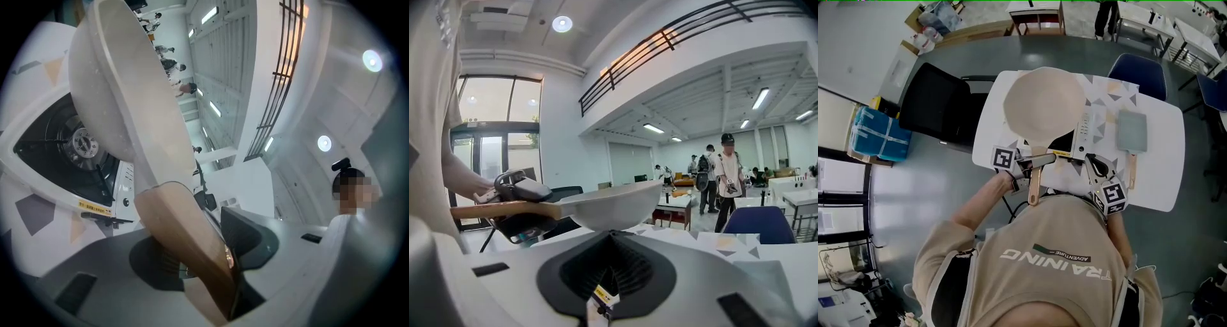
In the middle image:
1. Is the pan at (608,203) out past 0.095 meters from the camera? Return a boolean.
true
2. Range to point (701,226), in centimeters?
Looks like 198.1 centimeters.
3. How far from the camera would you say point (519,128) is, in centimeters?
Somewhere near 273.9 centimeters.
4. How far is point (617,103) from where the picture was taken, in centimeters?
Depth: 241.4 centimeters.
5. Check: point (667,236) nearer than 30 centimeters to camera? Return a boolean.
false
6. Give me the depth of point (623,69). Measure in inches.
Point (623,69) sits about 96.6 inches away.
